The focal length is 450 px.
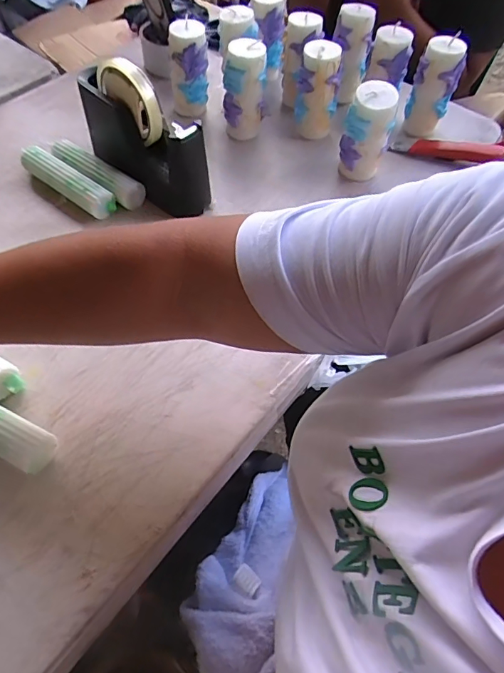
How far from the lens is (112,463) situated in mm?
378

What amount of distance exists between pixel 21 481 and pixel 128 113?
1.292 ft

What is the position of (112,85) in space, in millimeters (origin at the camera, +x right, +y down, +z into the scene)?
(-152, -272, 492)

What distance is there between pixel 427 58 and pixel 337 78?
0.380ft

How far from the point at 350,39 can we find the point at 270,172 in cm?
21.5

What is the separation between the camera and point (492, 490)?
0.630 ft

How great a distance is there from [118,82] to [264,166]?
0.20 metres

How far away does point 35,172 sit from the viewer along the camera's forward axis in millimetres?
559

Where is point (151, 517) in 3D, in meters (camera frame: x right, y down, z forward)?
(-0.079, 0.142, 0.357)

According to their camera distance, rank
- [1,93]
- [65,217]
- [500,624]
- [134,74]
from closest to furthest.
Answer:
[500,624] → [134,74] → [65,217] → [1,93]

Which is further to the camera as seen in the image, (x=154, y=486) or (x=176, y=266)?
(x=154, y=486)

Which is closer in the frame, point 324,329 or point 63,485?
point 324,329

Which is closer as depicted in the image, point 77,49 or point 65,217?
point 65,217

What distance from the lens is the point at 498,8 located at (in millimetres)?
874

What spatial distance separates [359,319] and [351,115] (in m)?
0.36

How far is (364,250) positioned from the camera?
0.769 ft

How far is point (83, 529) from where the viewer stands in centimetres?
35.1

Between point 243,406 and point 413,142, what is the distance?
0.45m

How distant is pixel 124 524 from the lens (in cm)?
35.4

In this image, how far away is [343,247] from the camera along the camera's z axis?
0.797 ft

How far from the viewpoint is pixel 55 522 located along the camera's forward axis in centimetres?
35.3

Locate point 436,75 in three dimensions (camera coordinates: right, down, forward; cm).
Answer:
(23.0, -32.5, 56.7)

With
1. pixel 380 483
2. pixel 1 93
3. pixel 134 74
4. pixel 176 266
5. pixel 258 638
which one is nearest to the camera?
pixel 380 483
